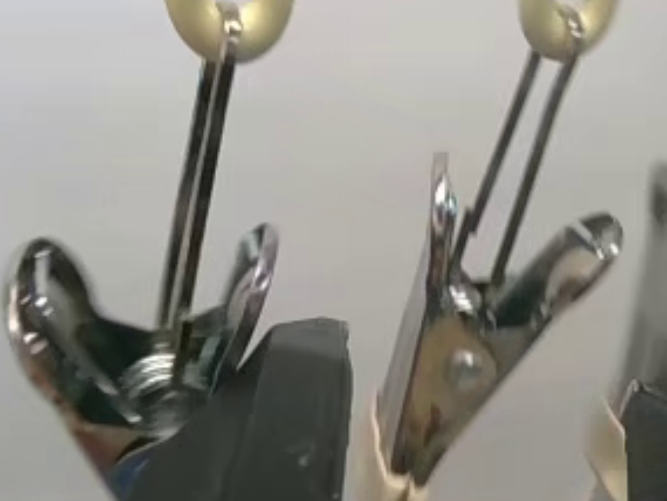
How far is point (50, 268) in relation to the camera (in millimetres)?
115

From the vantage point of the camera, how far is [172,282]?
120 millimetres

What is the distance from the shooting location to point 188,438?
0.243 feet

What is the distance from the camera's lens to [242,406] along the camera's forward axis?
3.03 inches

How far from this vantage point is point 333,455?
0.074 metres

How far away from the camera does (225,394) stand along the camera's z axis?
79 millimetres

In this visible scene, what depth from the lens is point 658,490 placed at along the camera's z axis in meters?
0.087

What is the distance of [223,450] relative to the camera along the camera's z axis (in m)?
0.072

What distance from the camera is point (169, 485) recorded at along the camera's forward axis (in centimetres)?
6.9
